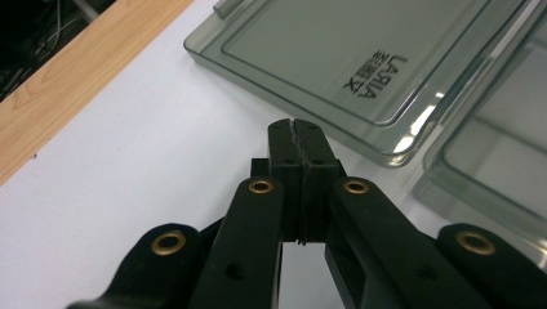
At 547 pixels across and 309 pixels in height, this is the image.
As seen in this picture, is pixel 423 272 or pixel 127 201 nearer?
pixel 423 272

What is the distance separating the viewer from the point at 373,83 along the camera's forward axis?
0.409ft

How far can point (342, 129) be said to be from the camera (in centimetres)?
11.9

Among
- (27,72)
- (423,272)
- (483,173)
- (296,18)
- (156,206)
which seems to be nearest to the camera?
(423,272)

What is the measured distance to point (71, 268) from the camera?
0.435 ft

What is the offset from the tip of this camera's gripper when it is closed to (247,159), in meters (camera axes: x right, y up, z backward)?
(-0.023, 0.004, -0.025)

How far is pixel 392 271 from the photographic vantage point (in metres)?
0.051

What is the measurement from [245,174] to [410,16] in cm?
11.4

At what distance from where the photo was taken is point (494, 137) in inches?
4.54

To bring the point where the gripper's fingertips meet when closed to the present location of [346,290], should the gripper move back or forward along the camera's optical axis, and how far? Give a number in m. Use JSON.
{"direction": "back", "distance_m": 0.041}

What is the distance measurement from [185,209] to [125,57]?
14.6 cm

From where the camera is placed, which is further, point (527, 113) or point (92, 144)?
point (92, 144)

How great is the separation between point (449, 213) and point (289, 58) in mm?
102

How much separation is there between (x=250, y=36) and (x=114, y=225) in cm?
12.3

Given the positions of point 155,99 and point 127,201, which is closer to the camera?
point 127,201

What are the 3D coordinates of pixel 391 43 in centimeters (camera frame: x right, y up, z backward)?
(5.7, 5.3, -13.3)

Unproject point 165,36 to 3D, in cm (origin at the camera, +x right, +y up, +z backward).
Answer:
(-7.0, 7.7, -18.3)

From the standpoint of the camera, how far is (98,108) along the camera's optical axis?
0.559ft

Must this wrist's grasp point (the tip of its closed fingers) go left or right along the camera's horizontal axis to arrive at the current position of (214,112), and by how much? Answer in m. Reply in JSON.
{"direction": "left", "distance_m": 0.042}

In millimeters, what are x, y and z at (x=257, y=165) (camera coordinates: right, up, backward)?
(-5, -4, -98)

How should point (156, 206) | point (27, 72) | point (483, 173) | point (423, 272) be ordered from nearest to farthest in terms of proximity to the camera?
point (423, 272), point (483, 173), point (156, 206), point (27, 72)

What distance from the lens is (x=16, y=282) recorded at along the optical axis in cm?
13.5

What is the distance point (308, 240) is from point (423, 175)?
0.197ft

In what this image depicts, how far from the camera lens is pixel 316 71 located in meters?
0.137

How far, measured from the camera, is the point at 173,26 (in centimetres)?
18.6

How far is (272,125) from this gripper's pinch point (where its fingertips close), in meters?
0.025
